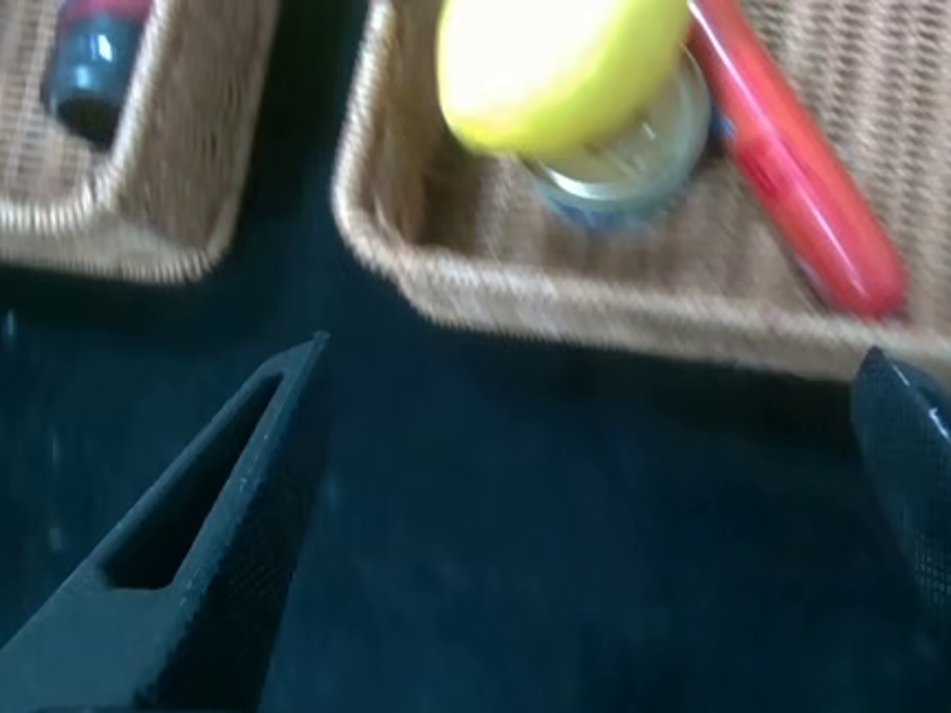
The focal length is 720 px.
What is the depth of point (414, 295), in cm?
26.4
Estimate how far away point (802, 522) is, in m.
0.258
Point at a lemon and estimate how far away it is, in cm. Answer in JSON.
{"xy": [553, 64], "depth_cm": 18.7}
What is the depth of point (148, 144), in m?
0.232
